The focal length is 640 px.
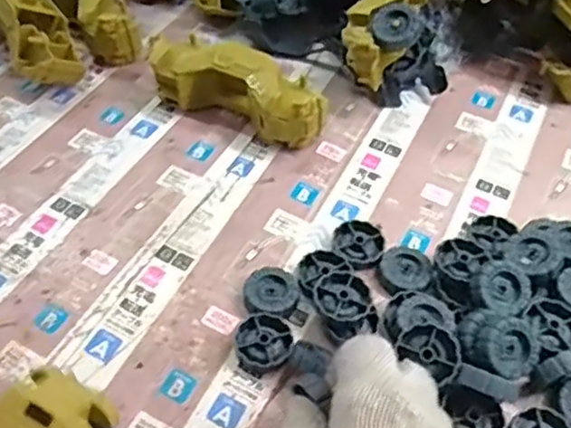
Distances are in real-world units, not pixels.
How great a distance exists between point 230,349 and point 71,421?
0.444ft

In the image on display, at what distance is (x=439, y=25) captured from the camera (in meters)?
0.644

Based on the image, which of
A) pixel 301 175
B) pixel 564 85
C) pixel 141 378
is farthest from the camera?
pixel 564 85

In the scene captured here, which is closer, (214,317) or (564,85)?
(214,317)

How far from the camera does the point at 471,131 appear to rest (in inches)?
23.31

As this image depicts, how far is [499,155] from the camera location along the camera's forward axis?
0.575 metres

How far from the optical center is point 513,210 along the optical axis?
53.6 cm

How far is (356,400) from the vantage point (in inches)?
11.88

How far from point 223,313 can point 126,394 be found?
0.086 m

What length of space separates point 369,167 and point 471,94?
14.5 centimetres

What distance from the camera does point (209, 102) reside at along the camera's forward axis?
1.927ft

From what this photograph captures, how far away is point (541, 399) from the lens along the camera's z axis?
429 mm

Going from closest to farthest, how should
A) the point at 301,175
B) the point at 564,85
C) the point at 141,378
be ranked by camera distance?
the point at 141,378, the point at 301,175, the point at 564,85

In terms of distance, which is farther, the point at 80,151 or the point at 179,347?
the point at 80,151

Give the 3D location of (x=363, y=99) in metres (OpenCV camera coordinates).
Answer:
(0.072, -0.106, 0.602)

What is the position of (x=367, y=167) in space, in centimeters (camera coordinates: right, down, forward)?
(7.0, -3.9, 55.3)

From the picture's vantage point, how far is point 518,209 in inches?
21.10

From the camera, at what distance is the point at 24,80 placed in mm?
623

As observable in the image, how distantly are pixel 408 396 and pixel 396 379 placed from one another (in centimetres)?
1.1

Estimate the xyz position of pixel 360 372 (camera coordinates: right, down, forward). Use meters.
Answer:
(0.036, 0.077, 0.315)

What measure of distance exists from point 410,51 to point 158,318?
1.050 ft

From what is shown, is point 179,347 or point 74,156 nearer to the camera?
point 179,347

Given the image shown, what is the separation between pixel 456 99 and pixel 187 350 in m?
0.353
